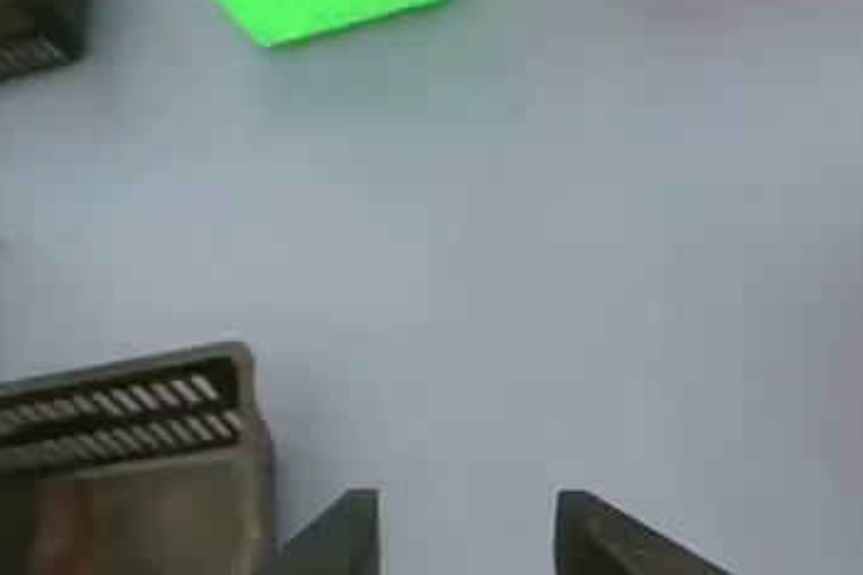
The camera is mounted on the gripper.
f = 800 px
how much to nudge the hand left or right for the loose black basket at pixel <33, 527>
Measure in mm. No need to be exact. 146mm to the left.
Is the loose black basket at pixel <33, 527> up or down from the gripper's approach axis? Down.
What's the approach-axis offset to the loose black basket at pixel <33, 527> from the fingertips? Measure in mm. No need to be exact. 164mm.
